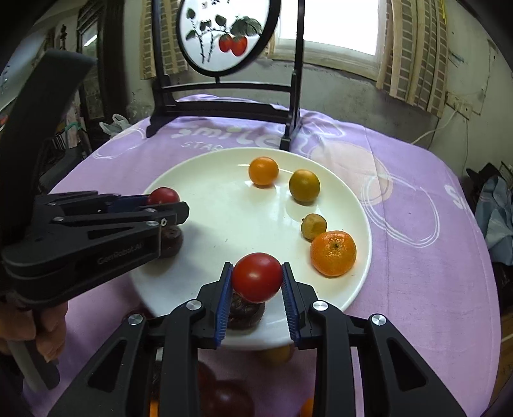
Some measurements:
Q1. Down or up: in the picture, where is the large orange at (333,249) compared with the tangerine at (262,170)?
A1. down

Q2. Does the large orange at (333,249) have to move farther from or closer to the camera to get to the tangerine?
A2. farther

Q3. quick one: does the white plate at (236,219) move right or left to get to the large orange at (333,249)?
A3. right

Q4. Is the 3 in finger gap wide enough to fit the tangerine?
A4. Yes

